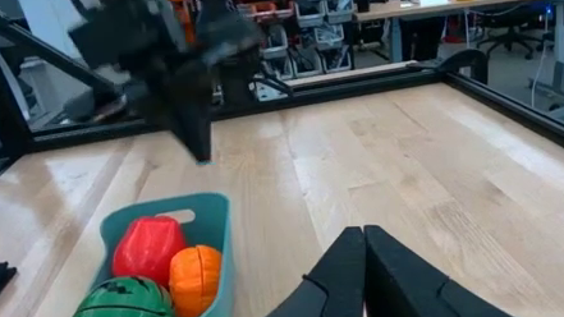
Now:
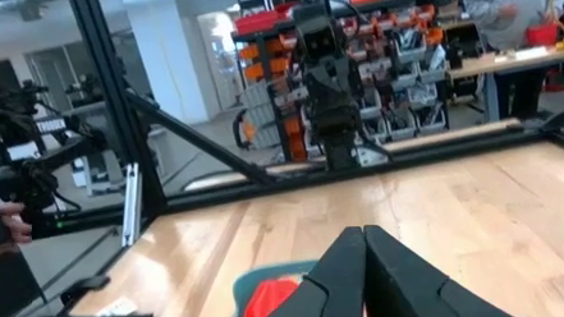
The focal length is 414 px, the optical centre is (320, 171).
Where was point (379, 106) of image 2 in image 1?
[285, 45]
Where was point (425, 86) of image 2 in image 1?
[332, 27]
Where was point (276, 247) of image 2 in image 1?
[162, 184]
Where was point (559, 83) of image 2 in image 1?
[457, 36]
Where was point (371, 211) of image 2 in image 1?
[267, 147]
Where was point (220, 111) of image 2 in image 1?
hidden
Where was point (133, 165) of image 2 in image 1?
out of view
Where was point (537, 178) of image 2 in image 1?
[430, 115]
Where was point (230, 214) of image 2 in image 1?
[112, 151]
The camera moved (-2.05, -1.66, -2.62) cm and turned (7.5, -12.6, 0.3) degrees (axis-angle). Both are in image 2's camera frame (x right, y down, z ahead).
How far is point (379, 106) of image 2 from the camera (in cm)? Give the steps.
In image 1: (285, 45)
Lens distortion: small
With the camera's turn undone = (285, 45) rotated by (-7.5, 12.6, -0.3) degrees = (376, 102)
Disparity in y = 102 - 106 = -4 px, too small to triangulate
Depth ≈ 222.8 cm
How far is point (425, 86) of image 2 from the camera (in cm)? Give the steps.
In image 1: (332, 27)
Lens distortion: small
With the camera's turn undone = (332, 27) rotated by (-7.5, 12.6, -0.3) degrees = (423, 82)
Disparity in y = 82 - 86 = -4 px, too small to triangulate
Depth ≈ 214.2 cm
